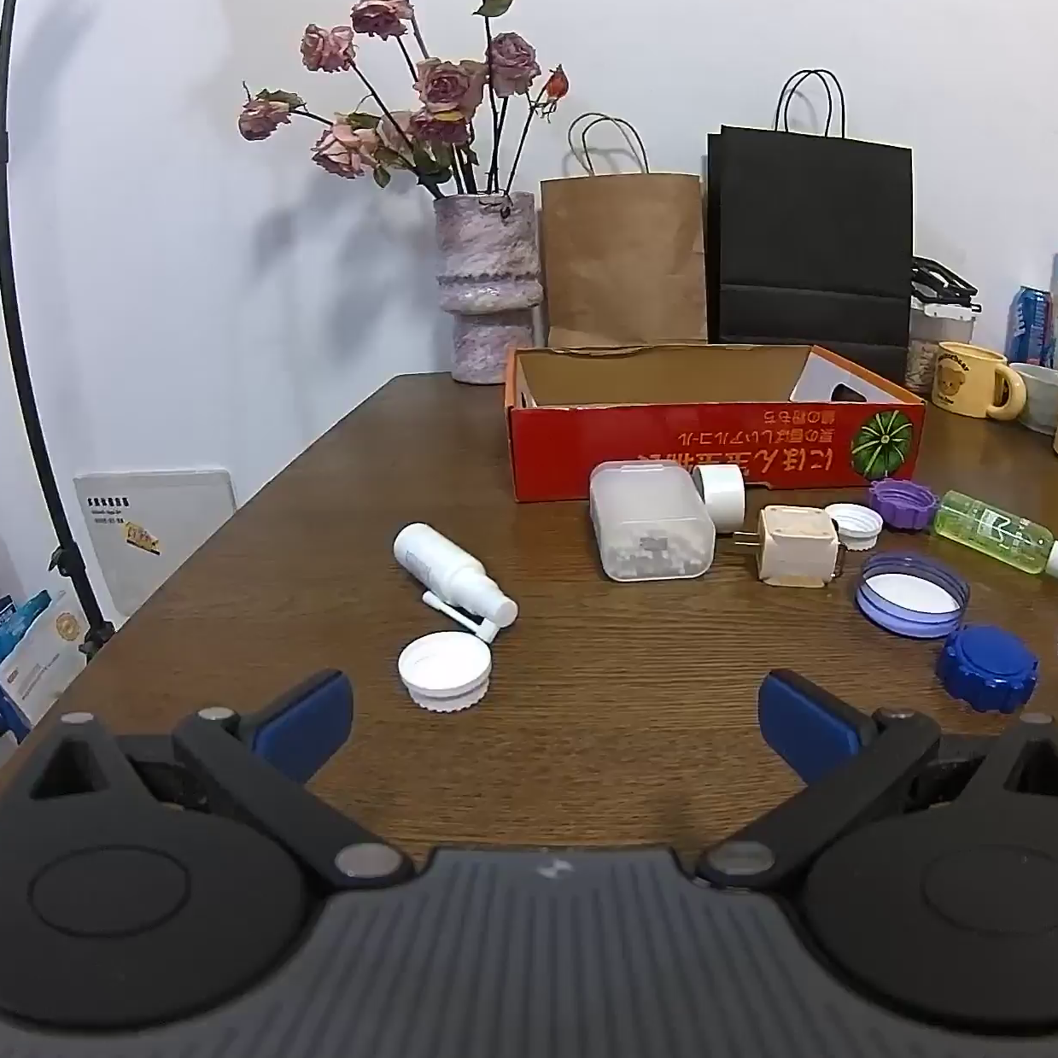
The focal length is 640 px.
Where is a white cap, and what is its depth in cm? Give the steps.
Pixel: (444, 670)
Opposite edges: (399, 674), (491, 670)
Size in pixels = √((491 − 399)² + (674 − 670)²) = 92 px
True size ≈ 4.1 cm
Distance = focal length × true size ÷ size in pixels = 640 × 4.1 ÷ 92 = 28.5 cm
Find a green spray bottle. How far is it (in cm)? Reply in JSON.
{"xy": [1006, 534], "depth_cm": 34.4}
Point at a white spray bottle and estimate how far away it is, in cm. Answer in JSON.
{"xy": [453, 576], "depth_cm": 32.8}
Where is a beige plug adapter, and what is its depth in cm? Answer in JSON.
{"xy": [797, 546], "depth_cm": 33.8}
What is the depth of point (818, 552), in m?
0.34
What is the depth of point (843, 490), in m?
0.47
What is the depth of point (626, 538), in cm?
35.0
